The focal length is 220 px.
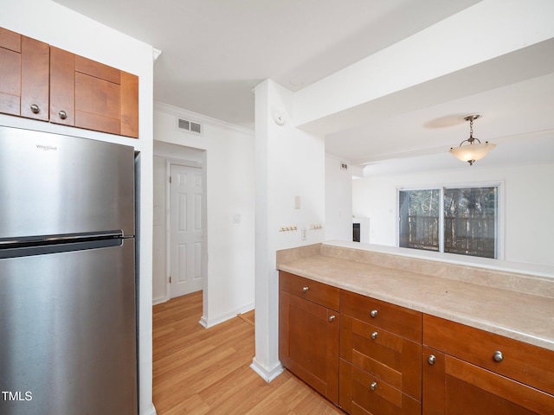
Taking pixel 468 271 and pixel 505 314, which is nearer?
pixel 505 314

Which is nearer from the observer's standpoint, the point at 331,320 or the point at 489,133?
the point at 331,320

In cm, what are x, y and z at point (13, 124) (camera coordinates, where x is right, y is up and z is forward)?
(-122, 38, 103)

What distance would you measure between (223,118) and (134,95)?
1300 mm

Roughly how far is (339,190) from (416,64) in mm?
3331

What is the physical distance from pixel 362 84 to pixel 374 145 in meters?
2.38

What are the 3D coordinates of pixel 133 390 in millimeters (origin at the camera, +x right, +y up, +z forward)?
(-814, -1041, 1255)

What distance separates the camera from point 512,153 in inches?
163

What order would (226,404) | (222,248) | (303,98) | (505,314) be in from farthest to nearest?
(222,248) > (303,98) > (226,404) > (505,314)

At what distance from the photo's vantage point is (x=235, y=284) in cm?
287

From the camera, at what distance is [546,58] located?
106 centimetres

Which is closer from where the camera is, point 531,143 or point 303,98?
point 303,98

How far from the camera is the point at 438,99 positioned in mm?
1462

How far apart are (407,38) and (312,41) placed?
0.57 metres

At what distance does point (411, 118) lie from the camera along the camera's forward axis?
2.51 m

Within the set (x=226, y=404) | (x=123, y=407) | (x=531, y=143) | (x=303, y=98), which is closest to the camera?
(x=123, y=407)

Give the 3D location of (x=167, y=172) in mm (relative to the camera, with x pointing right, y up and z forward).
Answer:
(-1594, 510, 3213)

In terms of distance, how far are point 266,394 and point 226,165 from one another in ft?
7.54

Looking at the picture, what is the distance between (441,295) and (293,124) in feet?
5.42

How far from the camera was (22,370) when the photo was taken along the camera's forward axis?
3.07 feet

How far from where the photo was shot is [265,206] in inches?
71.3

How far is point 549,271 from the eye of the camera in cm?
122

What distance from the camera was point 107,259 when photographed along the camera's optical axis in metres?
1.16
